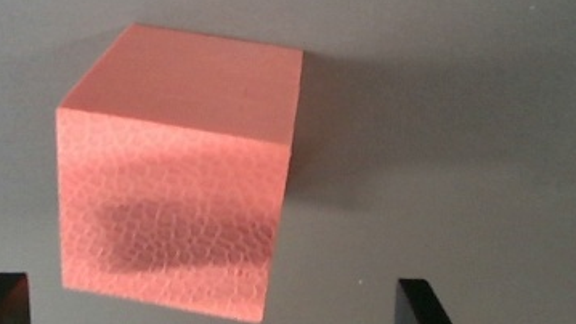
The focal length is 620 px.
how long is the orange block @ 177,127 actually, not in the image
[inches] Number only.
3.2
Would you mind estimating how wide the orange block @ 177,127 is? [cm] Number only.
5.6
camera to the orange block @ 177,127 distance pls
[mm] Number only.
145
